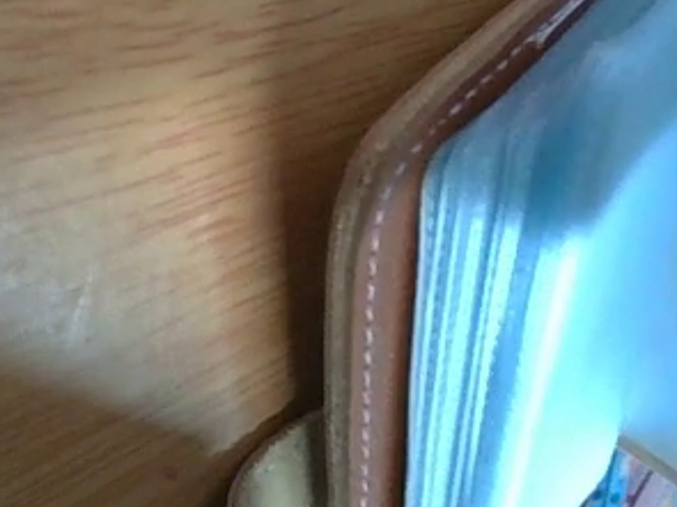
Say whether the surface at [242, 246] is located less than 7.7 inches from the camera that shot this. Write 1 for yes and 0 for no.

1

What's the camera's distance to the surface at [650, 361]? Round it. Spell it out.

five inches

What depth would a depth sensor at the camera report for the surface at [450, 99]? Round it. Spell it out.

three inches

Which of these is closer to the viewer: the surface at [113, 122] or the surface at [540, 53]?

the surface at [113, 122]

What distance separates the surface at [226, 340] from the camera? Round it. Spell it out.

three inches

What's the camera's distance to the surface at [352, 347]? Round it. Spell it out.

three inches

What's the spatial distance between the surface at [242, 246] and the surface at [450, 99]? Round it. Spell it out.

one inch

